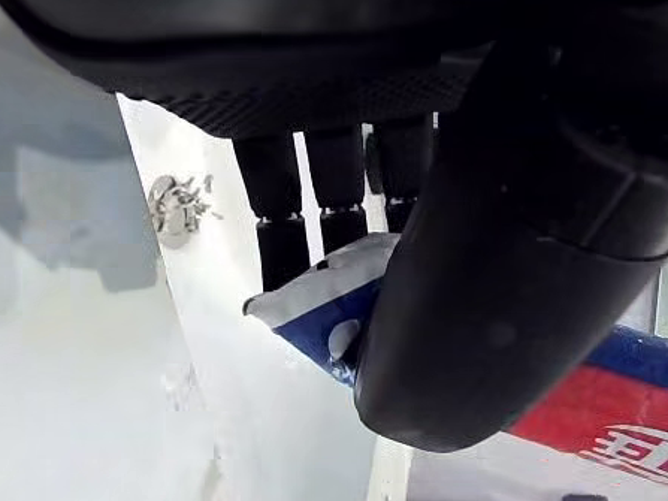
I'd like to know how much farther pixel [220, 486] is than pixel [14, 364] from where the camera is. Report lengths in inches. Roughly is fine.
2 inches

What's the distance to pixel [208, 428] from the camera position (inches)? Roughly is fine.
6 inches

Estimate how far from the lens pixel [54, 238] is. Report lengths in inches. Roughly is fine.
4 inches

What depth would a depth sensor at the camera report for pixel [14, 81] (inches)? Roughly is fine.
3 inches

Distance from pixel [220, 486] to pixel [0, 420] (inches)? Roughly is fine.
3 inches

If I drew a straight line from pixel [14, 364] to pixel [54, 238], how long would it be (inches)? Roughly is fine.
1 inch

What's the depth of pixel [0, 420] in this frame (inches)? Roughly is fine.
3 inches

Give the depth of pixel [280, 129] relative to the camera. Report lengths in inches. Roughly is fine.
3 inches

